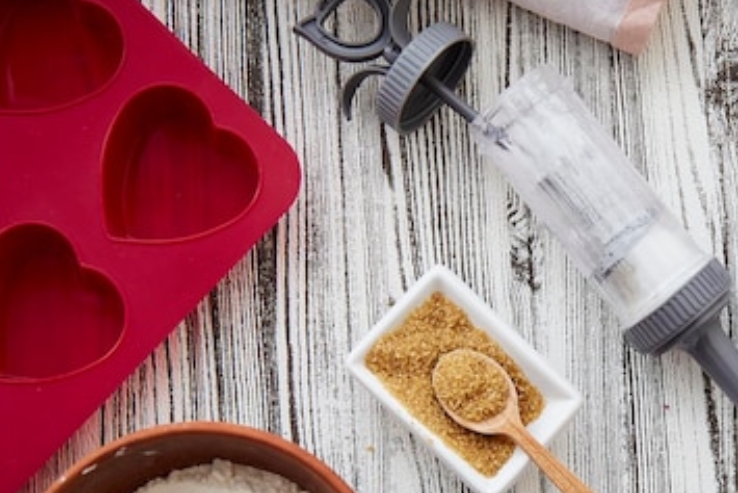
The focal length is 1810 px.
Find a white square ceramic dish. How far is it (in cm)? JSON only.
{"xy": [508, 342], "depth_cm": 77.7}
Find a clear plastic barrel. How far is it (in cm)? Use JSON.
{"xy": [587, 194], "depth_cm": 78.1}
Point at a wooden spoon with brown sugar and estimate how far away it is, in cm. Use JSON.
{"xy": [499, 414], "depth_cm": 76.7}
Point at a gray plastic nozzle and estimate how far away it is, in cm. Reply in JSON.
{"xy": [699, 333], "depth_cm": 77.1}
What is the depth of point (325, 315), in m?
0.807
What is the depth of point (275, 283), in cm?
80.7
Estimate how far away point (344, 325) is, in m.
0.807
